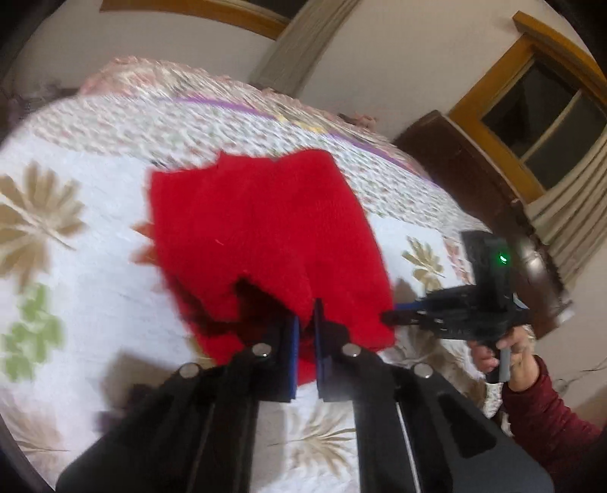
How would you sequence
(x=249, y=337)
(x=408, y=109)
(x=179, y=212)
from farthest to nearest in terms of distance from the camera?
(x=408, y=109) > (x=179, y=212) > (x=249, y=337)

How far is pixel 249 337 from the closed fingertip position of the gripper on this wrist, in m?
0.061

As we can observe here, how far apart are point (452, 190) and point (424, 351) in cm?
146.0

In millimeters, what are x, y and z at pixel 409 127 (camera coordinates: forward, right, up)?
(1590, 864, 1001)

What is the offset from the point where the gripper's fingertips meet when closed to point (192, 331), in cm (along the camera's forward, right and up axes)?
(2.1, -8.3, -2.6)

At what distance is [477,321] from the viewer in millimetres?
172

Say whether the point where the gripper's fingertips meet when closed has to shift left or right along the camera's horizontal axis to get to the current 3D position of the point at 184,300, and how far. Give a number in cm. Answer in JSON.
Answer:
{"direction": "left", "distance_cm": 9.1}

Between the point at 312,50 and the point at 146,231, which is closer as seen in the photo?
the point at 146,231

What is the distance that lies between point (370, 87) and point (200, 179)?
6.821 ft

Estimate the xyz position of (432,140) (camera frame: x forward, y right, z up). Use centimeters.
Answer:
(145.6, 98.2, 84.0)

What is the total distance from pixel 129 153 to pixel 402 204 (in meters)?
0.484

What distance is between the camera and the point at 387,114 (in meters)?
1.893

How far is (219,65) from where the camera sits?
1.182 meters

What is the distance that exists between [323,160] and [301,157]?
3.1 cm

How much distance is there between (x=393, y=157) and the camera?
1264 mm

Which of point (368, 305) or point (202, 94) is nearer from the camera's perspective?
point (368, 305)

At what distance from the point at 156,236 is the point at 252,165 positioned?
0.466 ft

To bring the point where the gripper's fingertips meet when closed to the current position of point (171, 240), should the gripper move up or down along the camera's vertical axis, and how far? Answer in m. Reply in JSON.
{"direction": "up", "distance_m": 0.042}

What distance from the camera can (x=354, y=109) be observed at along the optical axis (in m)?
1.843

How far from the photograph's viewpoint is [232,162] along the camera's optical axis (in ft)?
0.850

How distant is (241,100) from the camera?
33.50 inches

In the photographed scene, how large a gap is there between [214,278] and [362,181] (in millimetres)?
337

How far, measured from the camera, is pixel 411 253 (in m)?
0.403

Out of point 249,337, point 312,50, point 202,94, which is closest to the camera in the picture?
point 249,337

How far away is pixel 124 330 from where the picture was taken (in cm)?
11.7

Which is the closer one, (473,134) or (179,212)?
(179,212)

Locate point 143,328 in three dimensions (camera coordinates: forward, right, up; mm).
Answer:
(128, -113, -56)
